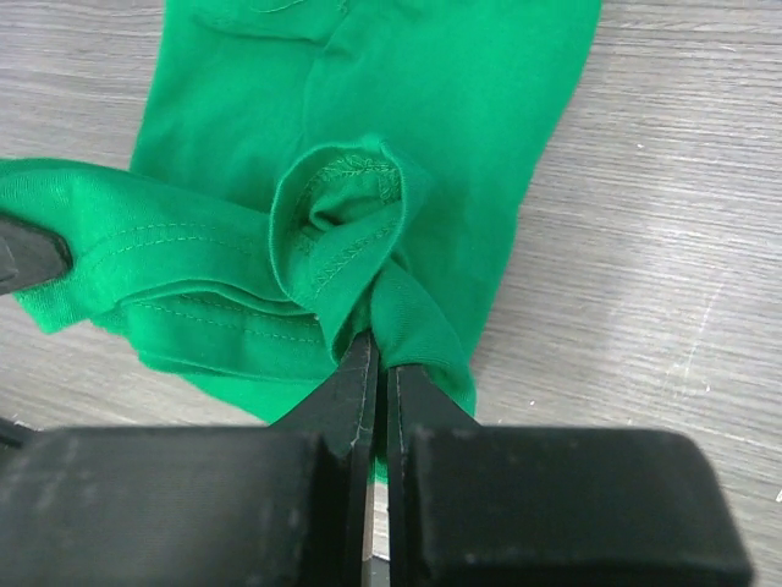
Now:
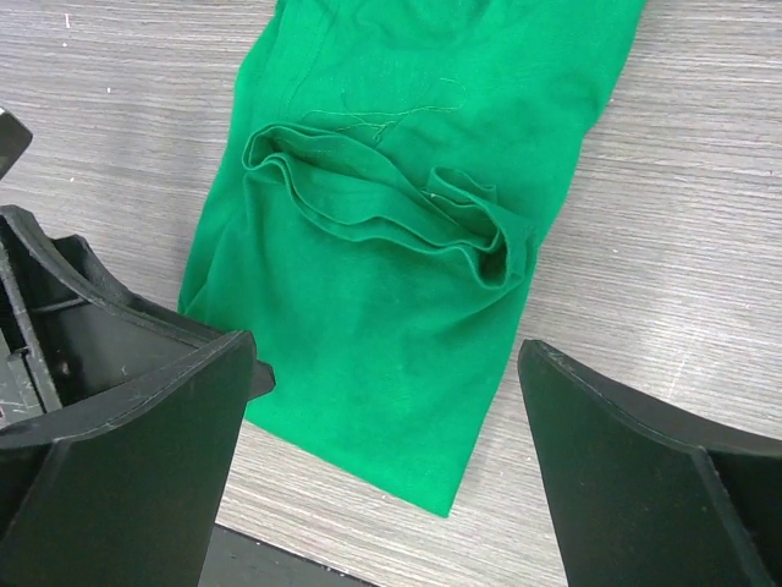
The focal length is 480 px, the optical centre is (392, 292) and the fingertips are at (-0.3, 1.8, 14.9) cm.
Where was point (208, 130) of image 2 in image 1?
[142, 21]
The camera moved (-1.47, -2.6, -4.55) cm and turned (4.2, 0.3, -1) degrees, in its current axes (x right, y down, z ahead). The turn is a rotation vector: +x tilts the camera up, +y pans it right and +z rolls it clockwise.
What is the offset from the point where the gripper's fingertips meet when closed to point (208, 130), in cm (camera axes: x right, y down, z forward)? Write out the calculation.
In image 1: (142, 21)
Lens distortion: small
Without the rotation = (142, 21) rotated by (-4.2, -0.3, 1) degrees = (153, 61)
Shift in y = 61 - 130 = -69 px
Pixels from centre = 61 - 292 = -231 px
Depth = (focal length × move down - pixels from centre × move ahead) / shift = (480 × (-2.6) - (-231) × (-4.55)) / (-69) = (-1248 - 1051.05) / (-69) = -2299.05 / (-69) = 33.3 cm
Right of the camera ≈ -12.9 cm
Down from the camera ≈ -11.4 cm
From the fingertips = (right, down, depth) - fingertips = (-12.9, -11.4, 33.3) - (-0.3, 1.8, 14.9) = (-12.6, -13.2, 18.4) cm
If I closed now, would that point be between the fingertips? no
